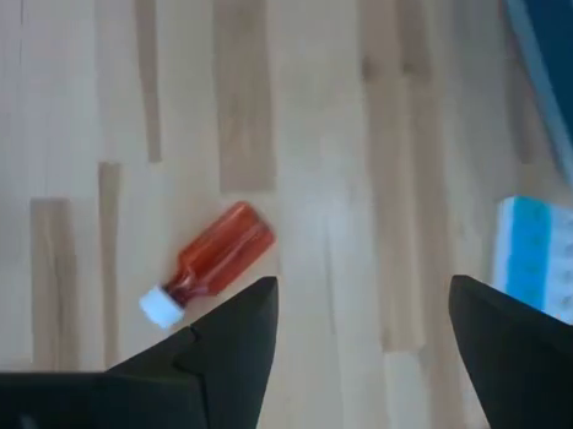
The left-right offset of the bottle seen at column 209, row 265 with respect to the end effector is 0.096 m to the left.
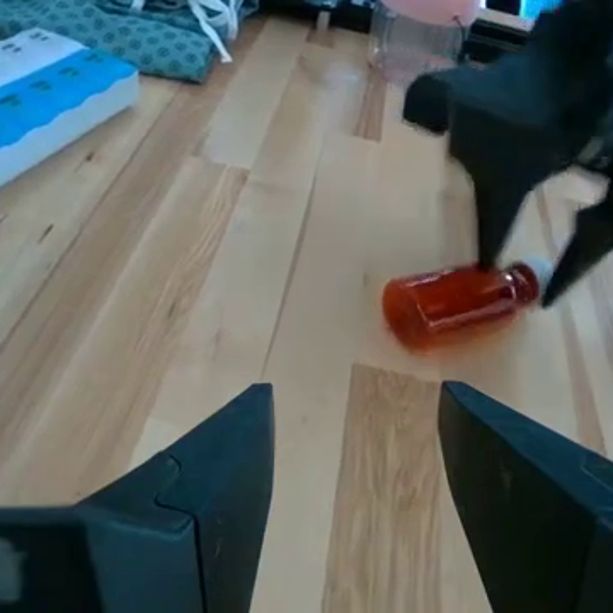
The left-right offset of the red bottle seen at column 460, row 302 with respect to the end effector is 0.070 m to the right.
